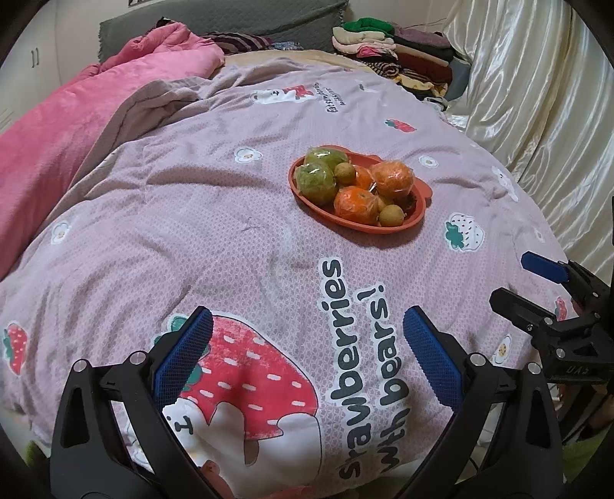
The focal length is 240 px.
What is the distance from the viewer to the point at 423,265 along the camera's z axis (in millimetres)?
209

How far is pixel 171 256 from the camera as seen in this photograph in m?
0.171

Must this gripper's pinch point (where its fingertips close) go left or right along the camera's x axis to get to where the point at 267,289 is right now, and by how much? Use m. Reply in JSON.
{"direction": "left", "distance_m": 0.030}

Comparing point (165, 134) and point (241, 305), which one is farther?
point (165, 134)

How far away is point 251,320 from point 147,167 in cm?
22.5

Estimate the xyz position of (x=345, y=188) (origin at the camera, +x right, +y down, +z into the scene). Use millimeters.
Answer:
(37, -55, 219)

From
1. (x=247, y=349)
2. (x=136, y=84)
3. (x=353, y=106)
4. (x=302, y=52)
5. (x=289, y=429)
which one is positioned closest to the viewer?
(x=289, y=429)

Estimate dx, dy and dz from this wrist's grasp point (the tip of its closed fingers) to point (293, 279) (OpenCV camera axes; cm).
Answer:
(-1.0, -0.8, 5.5)

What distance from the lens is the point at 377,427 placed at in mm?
118

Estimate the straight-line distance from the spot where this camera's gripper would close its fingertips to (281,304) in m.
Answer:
0.046

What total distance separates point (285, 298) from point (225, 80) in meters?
0.534

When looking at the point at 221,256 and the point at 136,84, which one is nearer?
the point at 221,256

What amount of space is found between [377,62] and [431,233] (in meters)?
1.590

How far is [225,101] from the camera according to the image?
385mm

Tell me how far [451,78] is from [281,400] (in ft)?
6.897

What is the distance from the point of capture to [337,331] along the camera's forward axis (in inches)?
6.57

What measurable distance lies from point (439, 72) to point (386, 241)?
1.874 meters

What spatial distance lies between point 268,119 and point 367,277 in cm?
28.8

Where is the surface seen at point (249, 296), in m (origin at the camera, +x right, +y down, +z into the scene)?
(-0.043, 0.038, 0.169)

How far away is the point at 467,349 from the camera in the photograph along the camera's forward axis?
0.154 m

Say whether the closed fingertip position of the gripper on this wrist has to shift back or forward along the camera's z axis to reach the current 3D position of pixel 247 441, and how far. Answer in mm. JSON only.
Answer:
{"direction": "back", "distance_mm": 20}

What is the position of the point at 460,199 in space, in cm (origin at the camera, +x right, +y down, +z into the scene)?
(21.5, -6.5, 27.7)

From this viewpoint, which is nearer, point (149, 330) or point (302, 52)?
point (149, 330)

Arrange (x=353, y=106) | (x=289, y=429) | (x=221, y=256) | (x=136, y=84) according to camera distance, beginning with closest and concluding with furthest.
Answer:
(x=289, y=429)
(x=221, y=256)
(x=136, y=84)
(x=353, y=106)

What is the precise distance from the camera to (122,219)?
0.640ft

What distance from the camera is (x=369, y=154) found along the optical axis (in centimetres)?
31.3

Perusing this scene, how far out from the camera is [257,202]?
0.763ft
